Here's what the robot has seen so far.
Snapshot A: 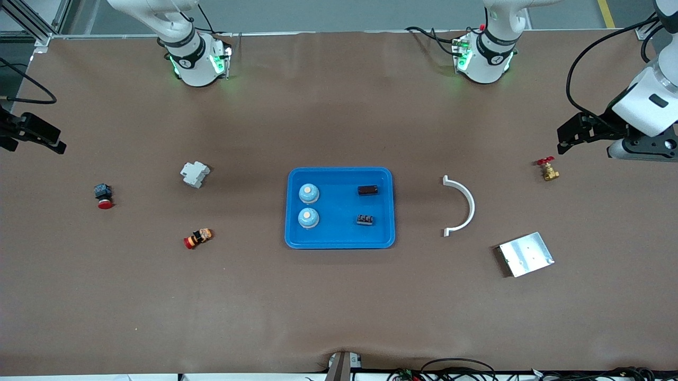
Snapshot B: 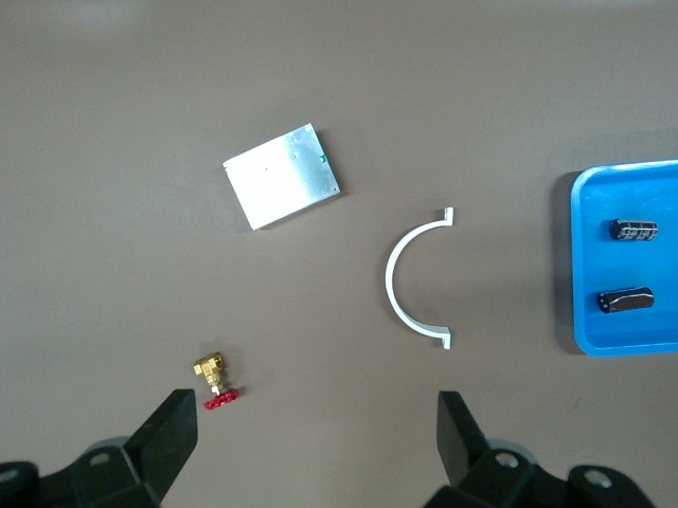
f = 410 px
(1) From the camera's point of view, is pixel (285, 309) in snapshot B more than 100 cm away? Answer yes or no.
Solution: No.
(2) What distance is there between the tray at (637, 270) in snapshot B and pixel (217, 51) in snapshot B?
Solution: I'd say 67.0 cm.
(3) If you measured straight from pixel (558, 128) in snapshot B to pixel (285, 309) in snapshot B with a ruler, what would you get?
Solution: ~46.4 cm
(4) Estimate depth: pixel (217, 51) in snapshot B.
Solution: It's roughly 56.9 cm from the lens.
